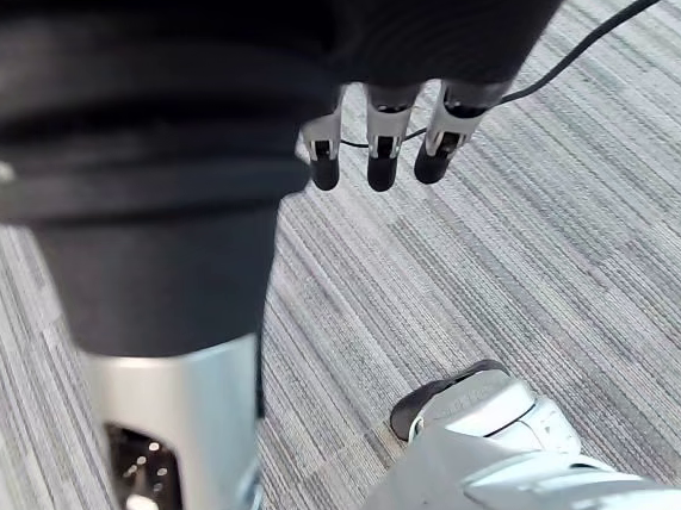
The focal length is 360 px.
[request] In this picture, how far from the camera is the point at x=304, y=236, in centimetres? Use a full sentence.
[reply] The point at x=304, y=236 sits 67.2 cm from the camera.
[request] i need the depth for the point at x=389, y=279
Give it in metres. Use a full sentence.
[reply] Seen from the camera, the point at x=389, y=279 lies at a depth of 0.611 m.
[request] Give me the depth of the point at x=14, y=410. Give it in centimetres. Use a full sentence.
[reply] The point at x=14, y=410 is at a depth of 73.9 cm.
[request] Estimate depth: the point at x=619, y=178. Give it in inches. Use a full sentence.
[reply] The range from the camera to the point at x=619, y=178 is 22.2 in.
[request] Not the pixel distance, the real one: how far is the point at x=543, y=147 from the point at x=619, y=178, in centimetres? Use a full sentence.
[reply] distance from the point at x=543, y=147 to the point at x=619, y=178 is roughly 11.6 cm
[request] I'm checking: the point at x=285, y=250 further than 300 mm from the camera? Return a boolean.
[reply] True
